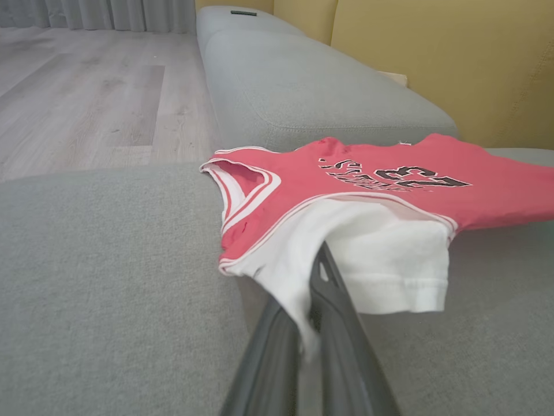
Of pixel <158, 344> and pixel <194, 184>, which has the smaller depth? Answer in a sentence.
Pixel <158, 344> is nearer.
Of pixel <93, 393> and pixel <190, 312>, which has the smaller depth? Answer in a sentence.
Pixel <93, 393> is nearer.
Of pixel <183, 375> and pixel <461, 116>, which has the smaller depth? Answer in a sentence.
Pixel <183, 375> is nearer.
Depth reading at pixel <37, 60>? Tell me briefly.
Estimated at 193.0 centimetres.
